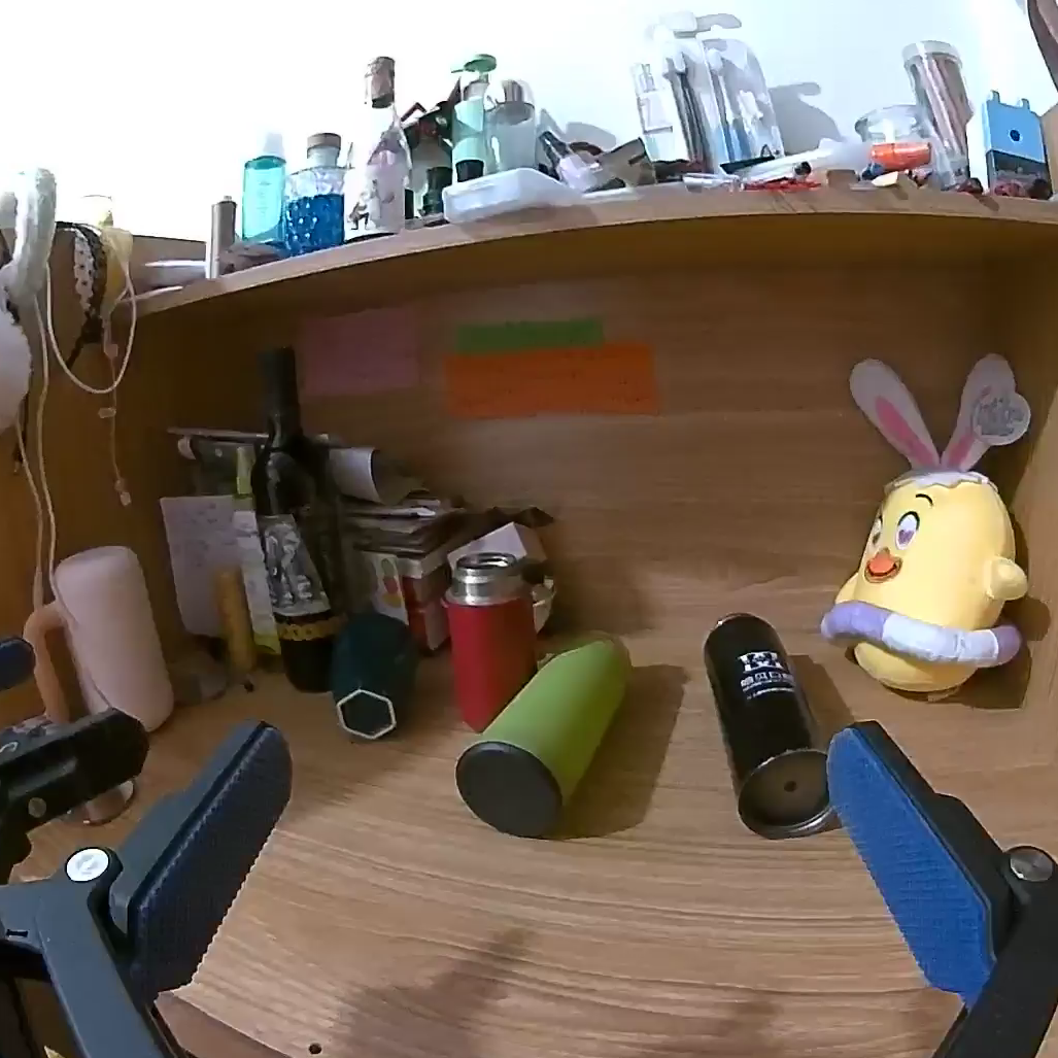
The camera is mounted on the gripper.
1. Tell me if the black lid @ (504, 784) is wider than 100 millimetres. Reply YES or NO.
NO
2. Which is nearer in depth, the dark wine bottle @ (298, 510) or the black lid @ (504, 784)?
The black lid
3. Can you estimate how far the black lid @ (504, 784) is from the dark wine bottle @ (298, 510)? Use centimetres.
Approximately 28.1 centimetres
